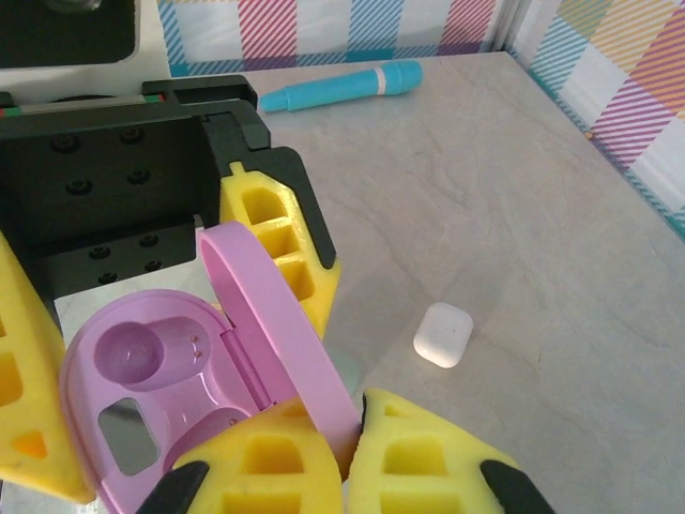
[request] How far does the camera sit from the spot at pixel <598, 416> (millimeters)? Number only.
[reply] 365
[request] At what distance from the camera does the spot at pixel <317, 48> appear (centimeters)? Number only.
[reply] 69.1
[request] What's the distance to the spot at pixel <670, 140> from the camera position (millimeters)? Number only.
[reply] 522
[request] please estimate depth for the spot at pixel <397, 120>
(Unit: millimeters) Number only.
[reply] 587
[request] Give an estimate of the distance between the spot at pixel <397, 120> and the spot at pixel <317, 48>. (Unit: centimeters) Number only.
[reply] 21.9
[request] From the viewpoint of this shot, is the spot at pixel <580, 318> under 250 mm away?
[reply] nope
